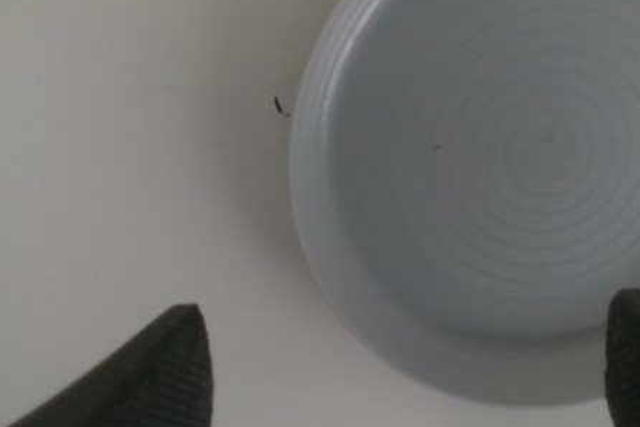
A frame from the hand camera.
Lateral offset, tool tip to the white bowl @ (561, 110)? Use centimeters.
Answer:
5.6 cm to the right, roughly.
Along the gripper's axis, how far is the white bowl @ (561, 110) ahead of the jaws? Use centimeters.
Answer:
Close to 12.2 cm.
